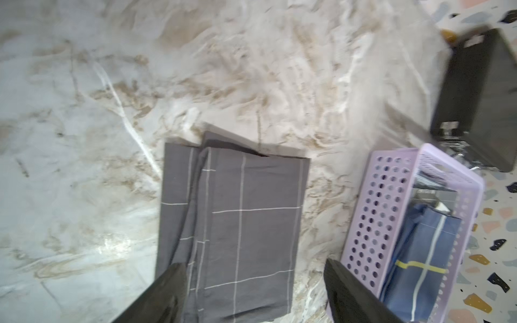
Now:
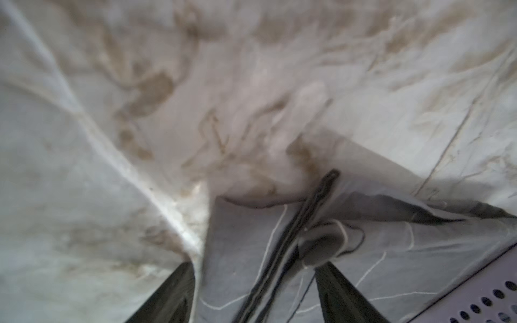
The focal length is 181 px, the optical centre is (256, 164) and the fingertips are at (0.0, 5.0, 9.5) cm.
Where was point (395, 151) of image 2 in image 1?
[236, 130]
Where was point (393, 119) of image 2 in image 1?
[227, 118]
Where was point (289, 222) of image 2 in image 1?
[196, 155]
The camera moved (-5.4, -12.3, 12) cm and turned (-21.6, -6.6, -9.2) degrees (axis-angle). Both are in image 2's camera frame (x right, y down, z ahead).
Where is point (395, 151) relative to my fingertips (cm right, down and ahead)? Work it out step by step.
Same point in image 1: (236, 130)
Lens distortion: small
Corrected for the turn = (236, 130) rotated by (21.6, 6.6, 9.2) degrees = (268, 49)
Disparity in x = 268 - 395 = -127 px
Pixels from centre = 268 - 256 = 12 px
Depth = (focal length * move right - pixels from centre * move ahead) / disparity = (181 * (-5.4) - 12 * 12) / (-127) = (-977.4 - 144) / (-127) = -1121.4 / (-127) = 8.8 cm
Right of the camera = (x - centre x) * depth / focal length = (395 - 256) * 8.8 / 181 = 6.8 cm
Down from the camera = (y - centre y) * depth / focal length = (151 - 164) * 8.8 / 181 = -0.6 cm
From the fingertips = (right, down, depth) - fingertips = (6.8, -0.6, 8.8) - (0.0, 5.0, 9.5) = (6.8, -5.6, -0.7) cm
Would closing now pinch that exact spot? no
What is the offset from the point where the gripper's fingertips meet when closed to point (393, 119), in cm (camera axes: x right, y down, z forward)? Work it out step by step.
Same point in image 1: (227, 118)
Lens distortion: small
Corrected for the turn = (227, 118) rotated by (21.6, 6.6, 9.2) degrees = (260, 31)
Disparity in x = 260 - 393 = -133 px
Pixels from centre = 260 - 256 = 4 px
Depth = (focal length * move right - pixels from centre * move ahead) / disparity = (181 * (-5.4) - 4 * 12) / (-133) = (-977.4 - 48) / (-133) = -1025.4 / (-133) = 7.7 cm
Right of the camera = (x - centre x) * depth / focal length = (393 - 256) * 7.7 / 181 = 5.8 cm
Down from the camera = (y - centre y) * depth / focal length = (119 - 164) * 7.7 / 181 = -1.9 cm
From the fingertips = (right, down, depth) - fingertips = (5.8, -1.9, 7.7) - (0.0, 5.0, 9.5) = (5.8, -6.9, -1.8) cm
Would closing now pinch that exact spot? no
